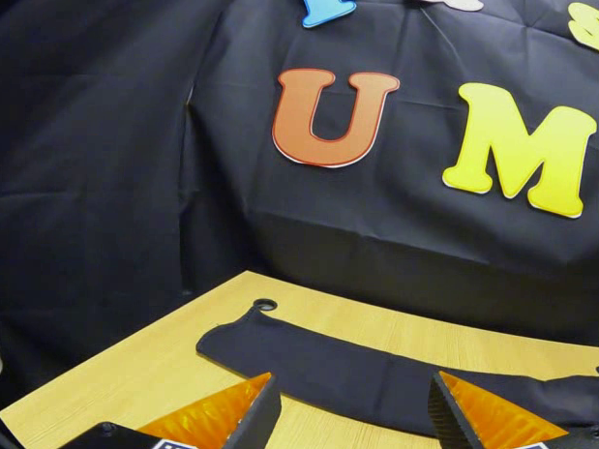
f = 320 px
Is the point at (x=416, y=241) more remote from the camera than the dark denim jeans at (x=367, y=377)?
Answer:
yep
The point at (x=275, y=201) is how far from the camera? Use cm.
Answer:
79.8 centimeters or so.
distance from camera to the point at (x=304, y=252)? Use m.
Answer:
Looks like 0.792 meters.
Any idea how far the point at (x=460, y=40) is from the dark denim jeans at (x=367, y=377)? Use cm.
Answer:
Looks like 87.3 centimeters.
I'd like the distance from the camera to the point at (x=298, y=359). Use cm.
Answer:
About 46.5 centimeters from the camera.
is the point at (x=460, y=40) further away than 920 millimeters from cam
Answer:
nope
